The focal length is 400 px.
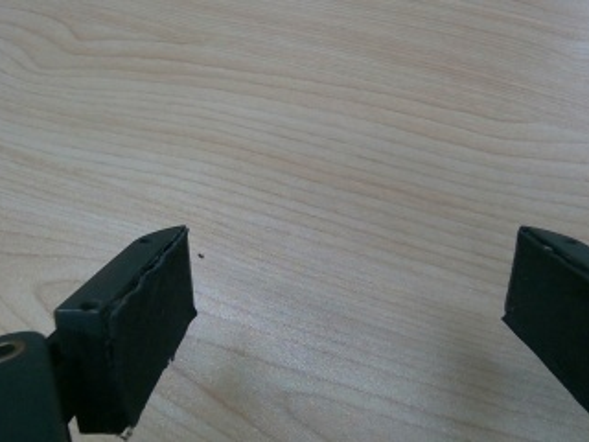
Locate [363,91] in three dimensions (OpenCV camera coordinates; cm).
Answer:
(3.0, -5.6, 17.1)

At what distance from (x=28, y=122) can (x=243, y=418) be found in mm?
158

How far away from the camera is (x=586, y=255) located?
2.89 inches

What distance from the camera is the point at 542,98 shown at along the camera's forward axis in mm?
159

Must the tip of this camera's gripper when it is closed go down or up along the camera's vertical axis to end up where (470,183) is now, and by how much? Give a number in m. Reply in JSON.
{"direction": "up", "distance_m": 0.020}

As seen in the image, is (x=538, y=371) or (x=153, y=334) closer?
(x=153, y=334)

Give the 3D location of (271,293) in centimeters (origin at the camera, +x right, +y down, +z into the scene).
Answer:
(-0.7, 2.3, 12.5)

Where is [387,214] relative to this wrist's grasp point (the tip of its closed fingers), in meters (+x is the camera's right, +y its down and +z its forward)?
(0.018, -0.009, 0.025)

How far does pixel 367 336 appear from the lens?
0.115 meters

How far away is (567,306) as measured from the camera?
0.073 m

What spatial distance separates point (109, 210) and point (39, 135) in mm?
58

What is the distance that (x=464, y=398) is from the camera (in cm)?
10.3

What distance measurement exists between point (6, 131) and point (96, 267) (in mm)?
89

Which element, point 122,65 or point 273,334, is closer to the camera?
point 273,334

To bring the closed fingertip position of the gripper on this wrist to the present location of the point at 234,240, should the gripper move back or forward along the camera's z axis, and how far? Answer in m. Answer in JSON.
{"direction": "forward", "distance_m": 0.025}

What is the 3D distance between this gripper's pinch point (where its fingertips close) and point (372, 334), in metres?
0.028

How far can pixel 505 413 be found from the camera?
0.101 metres

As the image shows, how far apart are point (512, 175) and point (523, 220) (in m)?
0.019

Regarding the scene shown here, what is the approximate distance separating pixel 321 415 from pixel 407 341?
0.031 m

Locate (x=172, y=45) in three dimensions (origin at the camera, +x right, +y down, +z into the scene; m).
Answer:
(-0.060, -0.087, 0.201)

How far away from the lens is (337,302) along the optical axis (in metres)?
0.121

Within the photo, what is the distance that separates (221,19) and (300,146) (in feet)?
0.334

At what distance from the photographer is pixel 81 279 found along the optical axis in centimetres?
13.5

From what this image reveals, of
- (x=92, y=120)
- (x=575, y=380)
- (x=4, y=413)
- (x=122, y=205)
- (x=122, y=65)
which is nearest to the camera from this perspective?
(x=4, y=413)

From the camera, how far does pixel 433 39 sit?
7.34 inches

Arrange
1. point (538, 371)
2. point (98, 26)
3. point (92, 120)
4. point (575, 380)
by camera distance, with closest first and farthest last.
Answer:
point (575, 380) < point (538, 371) < point (92, 120) < point (98, 26)
